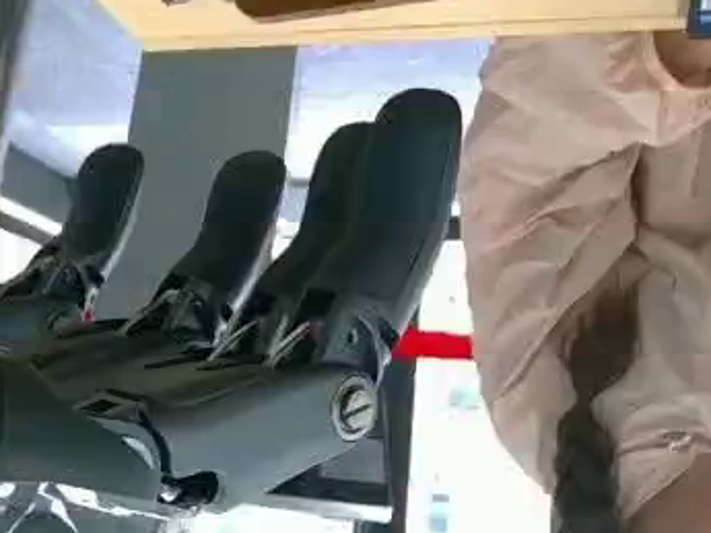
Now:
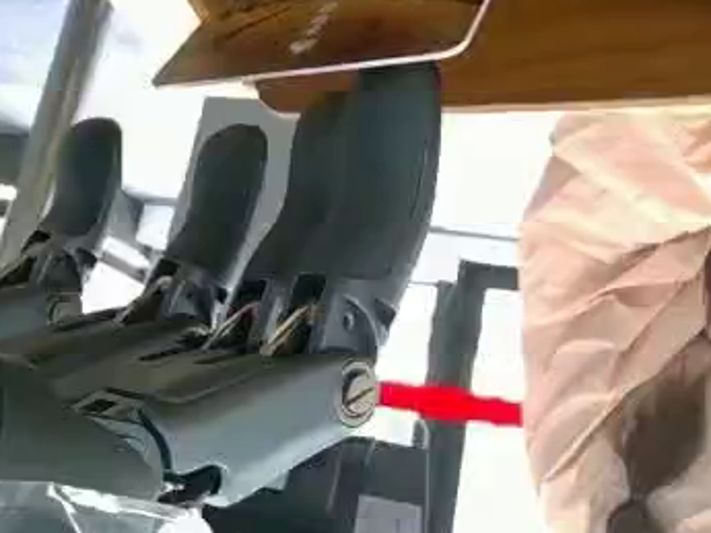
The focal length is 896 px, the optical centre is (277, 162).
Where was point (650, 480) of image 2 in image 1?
[593, 386]
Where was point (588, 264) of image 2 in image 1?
[524, 191]
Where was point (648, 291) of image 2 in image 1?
[580, 211]
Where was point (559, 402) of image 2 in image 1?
[505, 322]
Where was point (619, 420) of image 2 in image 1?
[561, 334]
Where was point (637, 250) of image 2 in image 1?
[568, 173]
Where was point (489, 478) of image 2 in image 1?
[440, 420]
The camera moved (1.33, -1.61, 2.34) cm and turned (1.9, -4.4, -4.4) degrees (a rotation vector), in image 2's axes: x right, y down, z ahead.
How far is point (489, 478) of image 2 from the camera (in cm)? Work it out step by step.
Match in image 1: (440, 420)
Lens distortion: small
Without the rotation = (440, 420) rotated by (-1.9, 4.4, 4.4) degrees = (492, 472)
Parallax in y = 472 − 478 = -6 px, too small to triangulate
Depth ≈ 284.7 cm
